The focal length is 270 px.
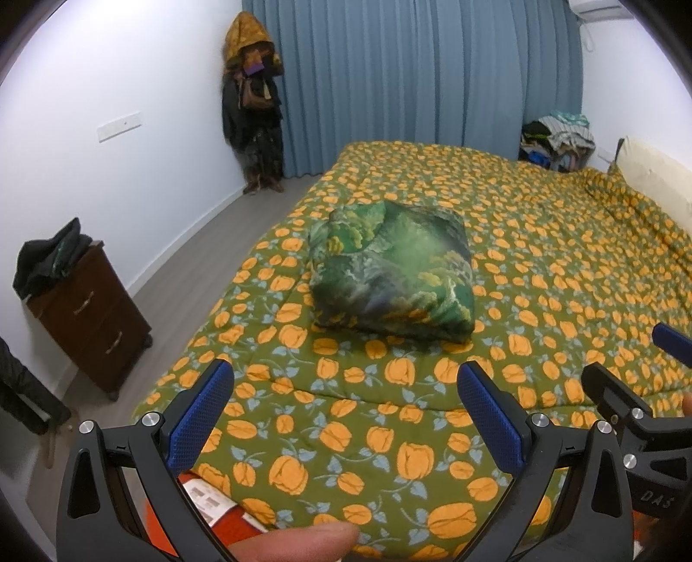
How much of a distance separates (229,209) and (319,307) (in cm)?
205.7

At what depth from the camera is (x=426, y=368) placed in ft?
1.172

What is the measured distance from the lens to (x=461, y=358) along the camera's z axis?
360 mm

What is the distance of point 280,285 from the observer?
1.701 ft

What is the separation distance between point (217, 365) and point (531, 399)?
0.394 metres

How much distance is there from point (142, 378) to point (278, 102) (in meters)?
2.112

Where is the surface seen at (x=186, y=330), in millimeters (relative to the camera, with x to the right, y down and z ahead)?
(-741, 207, 1108)

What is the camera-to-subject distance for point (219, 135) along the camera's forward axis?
69.36 inches

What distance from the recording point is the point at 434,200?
0.802 meters

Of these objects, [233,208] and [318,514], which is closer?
[318,514]

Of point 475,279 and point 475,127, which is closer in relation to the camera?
point 475,279

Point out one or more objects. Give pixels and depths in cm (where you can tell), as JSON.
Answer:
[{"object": "green patterned garment", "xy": [391, 269], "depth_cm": 37.5}, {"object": "brown drawer cabinet", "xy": [90, 315]}]

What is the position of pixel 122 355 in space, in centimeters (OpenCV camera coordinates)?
(-94.5, 29.4, 82.8)

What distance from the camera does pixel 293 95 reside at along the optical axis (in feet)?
6.319

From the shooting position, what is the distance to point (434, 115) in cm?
180.4

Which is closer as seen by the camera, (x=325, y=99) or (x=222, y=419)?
(x=222, y=419)

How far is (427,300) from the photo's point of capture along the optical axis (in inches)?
13.97

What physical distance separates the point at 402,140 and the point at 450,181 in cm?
137.0
